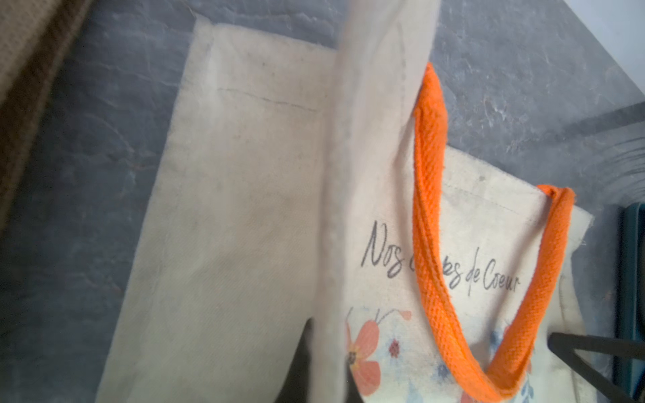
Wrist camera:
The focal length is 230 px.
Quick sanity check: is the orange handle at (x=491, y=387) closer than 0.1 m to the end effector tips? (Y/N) N
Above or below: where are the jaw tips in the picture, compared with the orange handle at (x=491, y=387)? above
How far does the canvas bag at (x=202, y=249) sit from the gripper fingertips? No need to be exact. 6 cm
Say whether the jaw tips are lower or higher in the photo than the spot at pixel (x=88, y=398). higher
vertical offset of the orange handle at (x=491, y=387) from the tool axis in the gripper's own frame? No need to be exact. down 7 cm
